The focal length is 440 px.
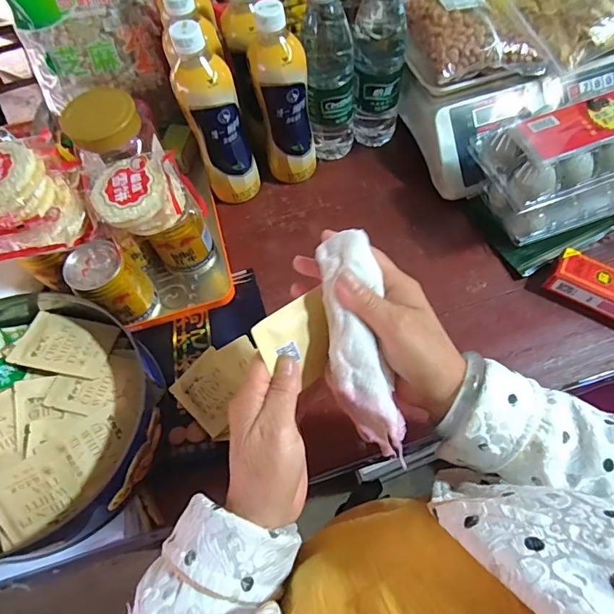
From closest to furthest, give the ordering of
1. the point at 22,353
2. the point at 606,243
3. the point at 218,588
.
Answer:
the point at 218,588 < the point at 22,353 < the point at 606,243

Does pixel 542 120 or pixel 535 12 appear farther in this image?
pixel 535 12

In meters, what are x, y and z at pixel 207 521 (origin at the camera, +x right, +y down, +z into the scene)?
(-0.057, 0.126, 0.265)

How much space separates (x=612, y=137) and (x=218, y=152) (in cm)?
39.8

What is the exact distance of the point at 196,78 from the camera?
0.427 metres

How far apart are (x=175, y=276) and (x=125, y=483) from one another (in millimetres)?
233

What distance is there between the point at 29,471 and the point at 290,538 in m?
0.240

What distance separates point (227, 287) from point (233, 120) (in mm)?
181

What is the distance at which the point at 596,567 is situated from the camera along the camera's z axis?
0.166m

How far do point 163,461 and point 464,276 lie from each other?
1.200 ft

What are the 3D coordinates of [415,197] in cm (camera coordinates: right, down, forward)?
(13.8, -13.8, 54.1)

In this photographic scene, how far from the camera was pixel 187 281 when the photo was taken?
1.715ft

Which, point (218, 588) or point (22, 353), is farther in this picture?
point (22, 353)

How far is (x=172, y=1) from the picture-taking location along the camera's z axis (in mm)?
420

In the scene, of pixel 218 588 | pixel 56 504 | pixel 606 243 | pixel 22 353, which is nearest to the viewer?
pixel 218 588

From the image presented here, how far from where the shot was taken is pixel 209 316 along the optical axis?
496 millimetres

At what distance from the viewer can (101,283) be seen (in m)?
0.438

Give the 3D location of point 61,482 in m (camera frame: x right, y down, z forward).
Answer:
(-0.205, 0.148, 0.388)

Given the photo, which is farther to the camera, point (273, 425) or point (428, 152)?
point (428, 152)

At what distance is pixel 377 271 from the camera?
0.304 meters

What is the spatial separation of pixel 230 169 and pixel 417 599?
44.9cm

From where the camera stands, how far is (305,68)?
1.487 ft

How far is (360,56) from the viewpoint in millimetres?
483
